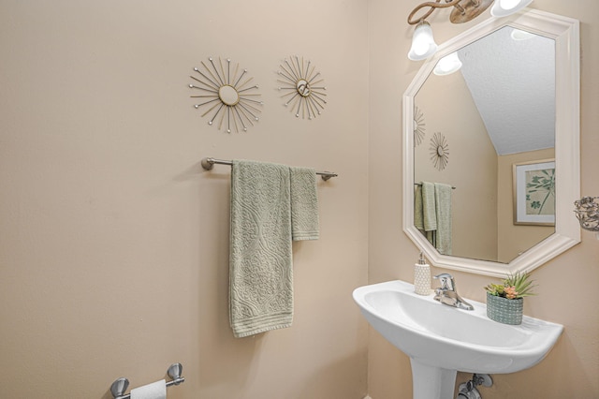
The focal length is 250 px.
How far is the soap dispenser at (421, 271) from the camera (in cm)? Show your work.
Endpoints: (421, 252), (423, 295)
True size ≈ 18.8 cm
Apparent size = √((423 - 421)² + (295 - 252)²) = 43 px
Depth = focal length · true size / apparent size = 250 · 18.8 / 43 = 109.3 cm
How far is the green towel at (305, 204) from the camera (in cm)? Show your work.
Endpoints: (302, 168), (306, 240)
True size ≈ 32.7 cm
Apparent size = √((306 - 302)² + (240 - 168)²) = 72 px
Depth = focal length · true size / apparent size = 250 · 32.7 / 72 = 113.5 cm
